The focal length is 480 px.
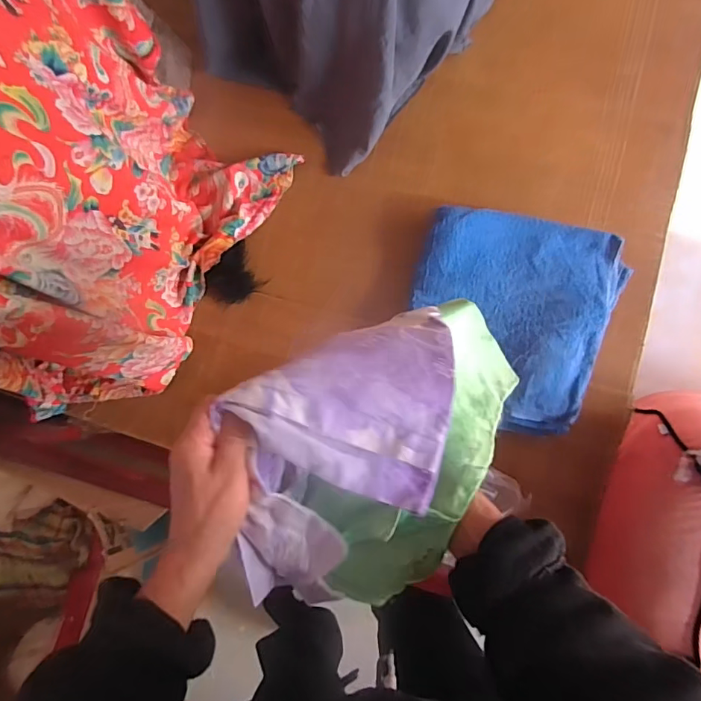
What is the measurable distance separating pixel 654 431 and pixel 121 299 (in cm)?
86.9

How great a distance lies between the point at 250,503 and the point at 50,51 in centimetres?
62.6

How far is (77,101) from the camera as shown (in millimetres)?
667

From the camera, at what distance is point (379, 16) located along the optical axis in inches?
28.20

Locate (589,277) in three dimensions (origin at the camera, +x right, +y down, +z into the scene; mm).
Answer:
(408, -125, 821)

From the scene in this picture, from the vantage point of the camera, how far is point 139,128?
0.83 m

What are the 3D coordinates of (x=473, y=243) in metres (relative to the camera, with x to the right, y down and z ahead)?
(0.217, -0.188, 0.845)

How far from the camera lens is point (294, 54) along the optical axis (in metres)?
0.85

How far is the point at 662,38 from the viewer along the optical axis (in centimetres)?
89.6

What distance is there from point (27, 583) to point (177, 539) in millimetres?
1092

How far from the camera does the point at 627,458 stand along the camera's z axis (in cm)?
72.8

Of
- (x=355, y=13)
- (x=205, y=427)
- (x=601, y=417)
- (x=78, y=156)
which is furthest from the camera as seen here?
(x=601, y=417)

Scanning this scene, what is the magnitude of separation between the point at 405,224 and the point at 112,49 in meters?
0.57

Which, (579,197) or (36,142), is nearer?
(36,142)

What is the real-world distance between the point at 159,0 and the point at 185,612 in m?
1.26

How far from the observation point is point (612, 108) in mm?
902

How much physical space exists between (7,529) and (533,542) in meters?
1.13

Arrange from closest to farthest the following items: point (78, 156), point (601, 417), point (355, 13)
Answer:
point (78, 156)
point (355, 13)
point (601, 417)

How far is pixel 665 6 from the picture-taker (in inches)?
35.41

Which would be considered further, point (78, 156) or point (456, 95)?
point (456, 95)

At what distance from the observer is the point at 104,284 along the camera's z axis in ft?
2.33

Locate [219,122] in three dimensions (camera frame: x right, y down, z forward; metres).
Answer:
(-0.273, -0.476, 1.005)

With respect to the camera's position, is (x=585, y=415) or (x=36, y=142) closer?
(x=36, y=142)
